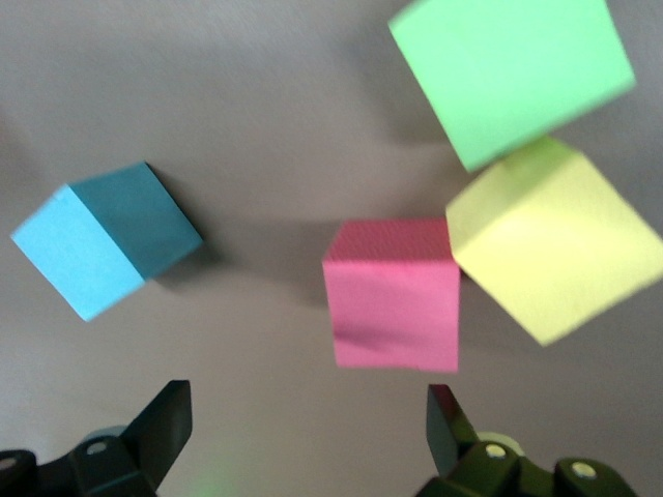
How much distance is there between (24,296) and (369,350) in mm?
293

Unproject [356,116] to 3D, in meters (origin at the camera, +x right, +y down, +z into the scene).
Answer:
(0.012, -0.072, 0.211)

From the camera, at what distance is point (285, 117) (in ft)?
0.717

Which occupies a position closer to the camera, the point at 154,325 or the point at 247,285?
the point at 247,285

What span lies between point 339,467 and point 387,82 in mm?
291

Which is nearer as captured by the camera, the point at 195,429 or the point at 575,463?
the point at 575,463

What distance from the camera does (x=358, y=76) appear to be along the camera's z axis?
20.2cm

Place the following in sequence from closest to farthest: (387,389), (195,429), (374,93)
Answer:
(374,93) < (387,389) < (195,429)

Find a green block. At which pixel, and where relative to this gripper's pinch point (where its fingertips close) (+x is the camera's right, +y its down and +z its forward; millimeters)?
(511, 72), offset (70, -123, -29)

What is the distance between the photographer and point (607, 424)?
10.17 inches

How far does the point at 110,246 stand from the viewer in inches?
8.06

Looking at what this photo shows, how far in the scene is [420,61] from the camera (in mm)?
140

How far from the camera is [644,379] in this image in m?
0.240

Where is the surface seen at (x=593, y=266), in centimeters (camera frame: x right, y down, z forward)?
(9.9, 0.5, 15.3)

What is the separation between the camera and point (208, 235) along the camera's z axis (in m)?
0.259

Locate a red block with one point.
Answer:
[393, 293]

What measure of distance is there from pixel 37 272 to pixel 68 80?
154mm

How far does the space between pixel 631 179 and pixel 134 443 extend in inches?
9.39

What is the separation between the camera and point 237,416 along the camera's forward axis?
0.325m
